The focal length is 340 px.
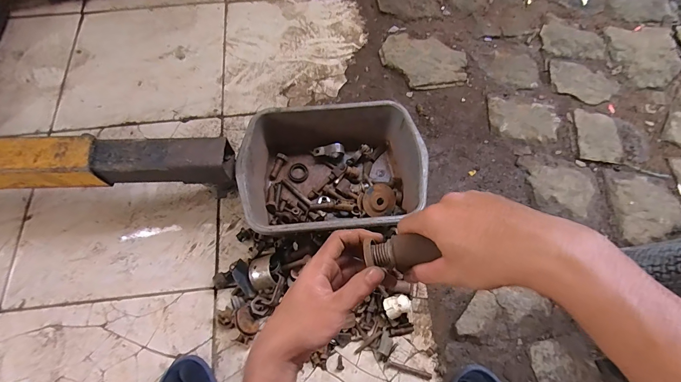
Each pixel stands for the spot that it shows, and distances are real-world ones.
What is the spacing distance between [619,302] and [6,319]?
902mm

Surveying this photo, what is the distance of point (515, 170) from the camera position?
2.456ft

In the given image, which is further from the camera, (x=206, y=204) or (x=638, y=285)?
(x=206, y=204)

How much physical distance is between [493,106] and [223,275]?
0.717 meters

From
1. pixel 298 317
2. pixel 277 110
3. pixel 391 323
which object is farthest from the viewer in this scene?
pixel 277 110

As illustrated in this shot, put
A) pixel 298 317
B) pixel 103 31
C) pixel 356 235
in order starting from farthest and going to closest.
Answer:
1. pixel 103 31
2. pixel 356 235
3. pixel 298 317

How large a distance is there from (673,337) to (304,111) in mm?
600

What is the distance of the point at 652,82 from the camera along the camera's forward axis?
2.719 ft

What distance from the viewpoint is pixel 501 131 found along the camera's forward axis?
2.581 ft

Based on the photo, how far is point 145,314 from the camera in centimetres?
62.7

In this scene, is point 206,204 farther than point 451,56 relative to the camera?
No

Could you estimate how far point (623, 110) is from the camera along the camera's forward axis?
81.1 centimetres

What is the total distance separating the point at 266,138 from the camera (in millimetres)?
712

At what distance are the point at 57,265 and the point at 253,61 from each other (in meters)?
0.619

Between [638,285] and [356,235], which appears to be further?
[356,235]

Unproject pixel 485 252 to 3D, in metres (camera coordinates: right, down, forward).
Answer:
(0.100, 0.043, 0.232)

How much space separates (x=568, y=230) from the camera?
0.685 feet

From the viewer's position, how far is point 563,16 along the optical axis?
906 mm

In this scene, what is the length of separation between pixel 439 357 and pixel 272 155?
0.518 metres

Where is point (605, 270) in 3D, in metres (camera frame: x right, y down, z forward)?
(0.150, 0.045, 0.190)

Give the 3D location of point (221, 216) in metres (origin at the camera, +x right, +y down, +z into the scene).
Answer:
(-0.250, 0.053, 0.706)

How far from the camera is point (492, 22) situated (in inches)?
35.46

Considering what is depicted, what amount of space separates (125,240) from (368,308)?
0.503 metres
